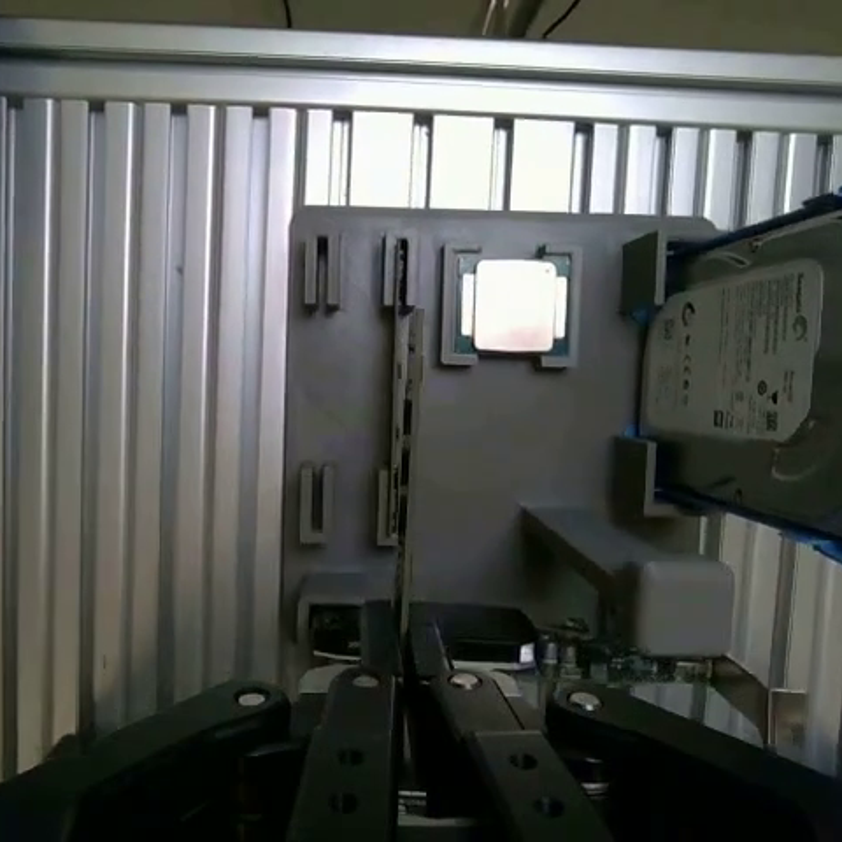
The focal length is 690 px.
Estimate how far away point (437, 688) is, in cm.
10.8
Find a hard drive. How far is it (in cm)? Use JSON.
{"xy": [772, 341], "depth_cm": 23.8}
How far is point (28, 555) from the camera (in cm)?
34.9
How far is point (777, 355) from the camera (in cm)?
23.4
